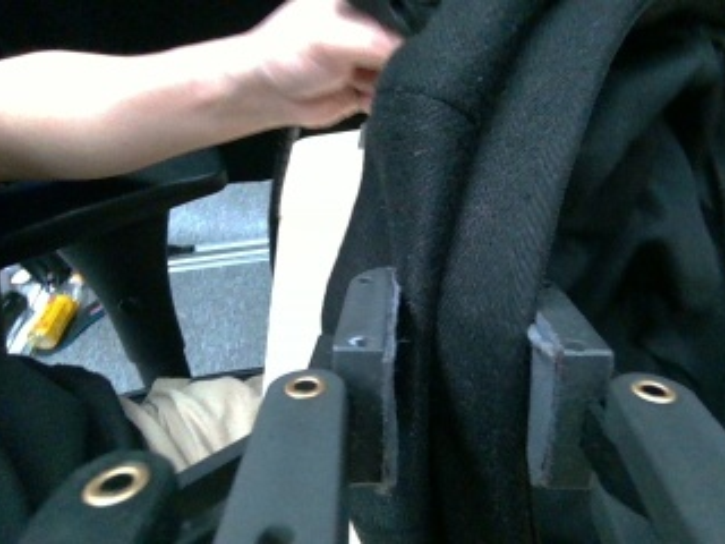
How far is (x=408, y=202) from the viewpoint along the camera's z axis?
0.305 feet

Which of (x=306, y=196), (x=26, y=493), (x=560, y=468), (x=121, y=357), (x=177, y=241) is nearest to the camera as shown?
(x=560, y=468)

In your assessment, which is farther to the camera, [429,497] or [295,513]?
[429,497]

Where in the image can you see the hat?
[556,205]

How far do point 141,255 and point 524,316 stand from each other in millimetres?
479

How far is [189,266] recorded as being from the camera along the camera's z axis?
1.444m

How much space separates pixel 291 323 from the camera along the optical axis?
35.6 centimetres

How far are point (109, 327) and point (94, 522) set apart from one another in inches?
59.10

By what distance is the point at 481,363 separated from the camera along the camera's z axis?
0.085 m

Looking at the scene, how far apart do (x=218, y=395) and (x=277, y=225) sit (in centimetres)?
16.0

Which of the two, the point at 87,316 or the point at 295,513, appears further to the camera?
the point at 87,316

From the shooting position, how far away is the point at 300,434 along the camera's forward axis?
0.198 ft

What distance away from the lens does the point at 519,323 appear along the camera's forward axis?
82 mm

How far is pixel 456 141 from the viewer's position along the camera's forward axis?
0.290ft

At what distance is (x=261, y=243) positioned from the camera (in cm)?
145.8

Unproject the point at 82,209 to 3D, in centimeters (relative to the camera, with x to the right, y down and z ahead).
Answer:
(-22.6, -5.1, 41.7)

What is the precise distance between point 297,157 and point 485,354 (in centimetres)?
43.9

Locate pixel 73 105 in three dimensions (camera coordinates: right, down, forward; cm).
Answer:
(-18.5, -10.7, 33.0)
